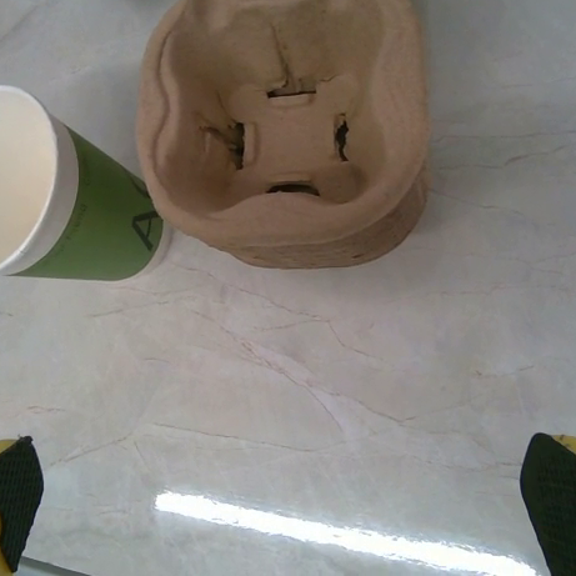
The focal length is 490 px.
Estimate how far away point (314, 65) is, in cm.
20.8
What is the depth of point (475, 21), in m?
0.257
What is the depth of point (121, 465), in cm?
29.6
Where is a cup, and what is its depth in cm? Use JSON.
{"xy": [19, 198], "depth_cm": 21.2}
